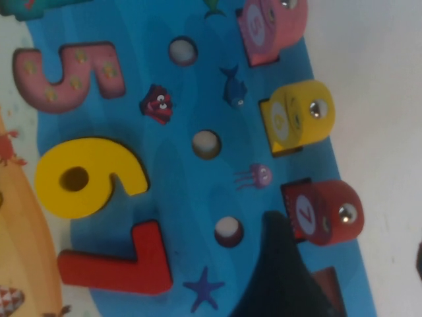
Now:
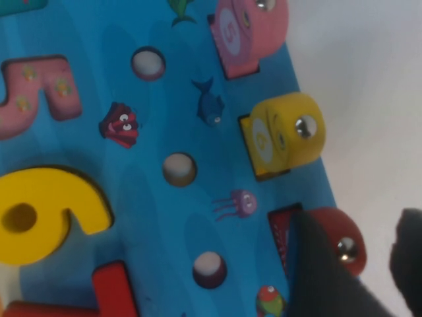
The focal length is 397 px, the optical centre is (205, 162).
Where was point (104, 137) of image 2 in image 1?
[143, 114]
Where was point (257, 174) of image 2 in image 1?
[273, 150]
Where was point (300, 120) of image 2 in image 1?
[314, 103]
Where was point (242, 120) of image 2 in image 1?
[262, 103]
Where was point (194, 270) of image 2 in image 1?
[215, 231]
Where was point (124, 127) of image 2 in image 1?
[161, 106]
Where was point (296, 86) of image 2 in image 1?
[311, 74]
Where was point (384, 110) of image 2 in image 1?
[388, 100]
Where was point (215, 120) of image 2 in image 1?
[238, 103]
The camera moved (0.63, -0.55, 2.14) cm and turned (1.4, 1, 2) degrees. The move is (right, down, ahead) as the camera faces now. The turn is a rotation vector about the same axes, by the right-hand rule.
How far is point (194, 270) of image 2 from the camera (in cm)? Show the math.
Same point in image 1: (215, 231)
Lens distortion: small
Corrected for the turn = (215, 231) rotated by (-1.4, -1, -2) degrees = (211, 241)
Parallax in y = 241 - 270 = -29 px
Pixels from centre = 241 - 162 = 79 px
Depth = (focal length · move down - pixels from centre · move ahead) / parallax = (397 · (-0.55) - 79 · 2.14) / (-29) = (-218.35 - 169.06) / (-29) = -387.41 / (-29) = 13.4 cm
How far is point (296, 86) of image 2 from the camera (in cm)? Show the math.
Same point in image 1: (311, 74)
Lens distortion: small
Corrected for the turn = (311, 74) rotated by (-1.4, -1, -2) degrees = (300, 81)
Parallax in y = 81 - 86 = -5 px, too small to triangulate
Depth by eye ≈ 15.4 cm
